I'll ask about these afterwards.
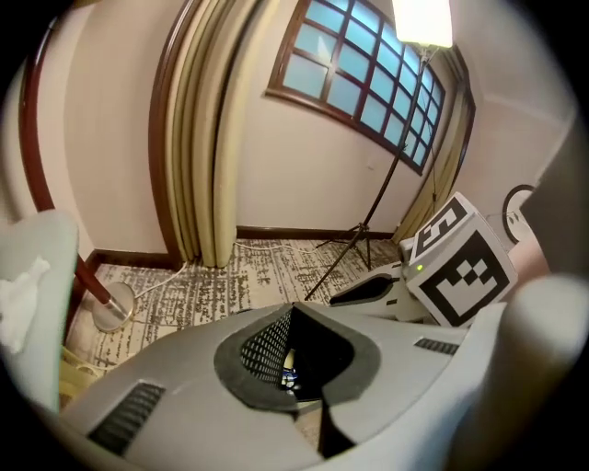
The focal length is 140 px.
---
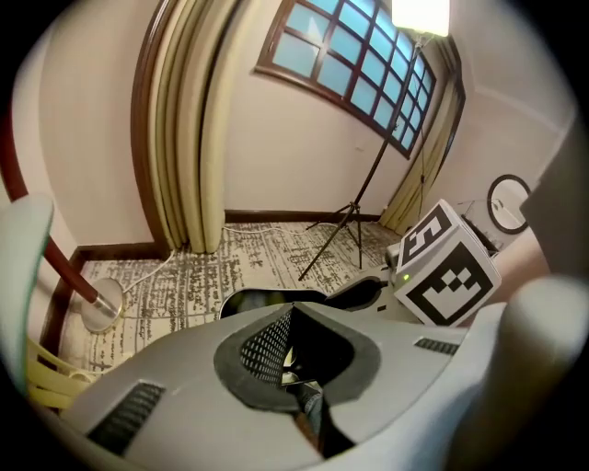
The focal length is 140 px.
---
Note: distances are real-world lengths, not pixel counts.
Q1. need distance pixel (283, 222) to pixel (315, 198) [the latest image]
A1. Best guess: 32.6 cm.

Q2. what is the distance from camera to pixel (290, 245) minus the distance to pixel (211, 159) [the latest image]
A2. Estimated 51.8 cm.

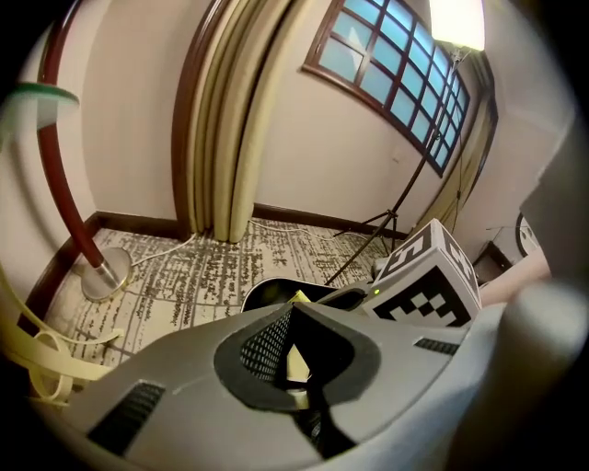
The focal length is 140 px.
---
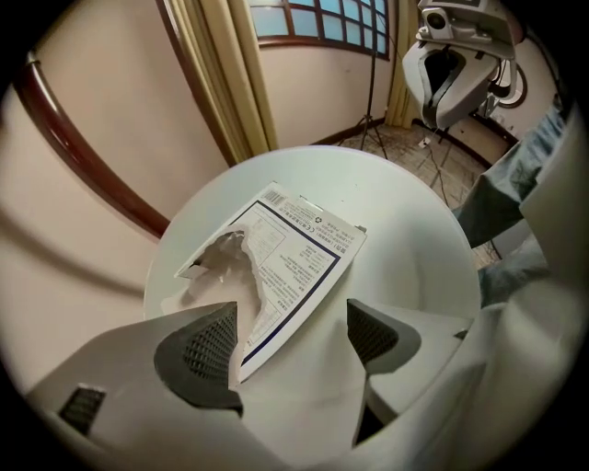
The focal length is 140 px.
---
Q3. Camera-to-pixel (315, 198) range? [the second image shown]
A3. Depth: 111.5 cm.

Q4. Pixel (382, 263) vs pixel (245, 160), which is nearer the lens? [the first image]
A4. The closer one is pixel (245, 160).

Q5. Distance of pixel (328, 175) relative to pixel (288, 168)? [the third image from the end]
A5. Approximately 33.8 cm.

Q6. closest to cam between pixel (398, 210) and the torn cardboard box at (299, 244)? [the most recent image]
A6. The torn cardboard box at (299, 244) is closer to the camera.

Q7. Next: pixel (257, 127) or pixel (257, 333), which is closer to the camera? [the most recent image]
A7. I'd say pixel (257, 333).

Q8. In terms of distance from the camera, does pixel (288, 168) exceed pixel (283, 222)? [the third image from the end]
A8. No

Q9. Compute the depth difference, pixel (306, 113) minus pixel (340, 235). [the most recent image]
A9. It's 78.3 cm farther away.

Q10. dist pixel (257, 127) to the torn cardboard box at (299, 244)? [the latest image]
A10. Close to 69.2 cm.

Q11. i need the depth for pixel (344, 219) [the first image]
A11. 121.1 cm or so.

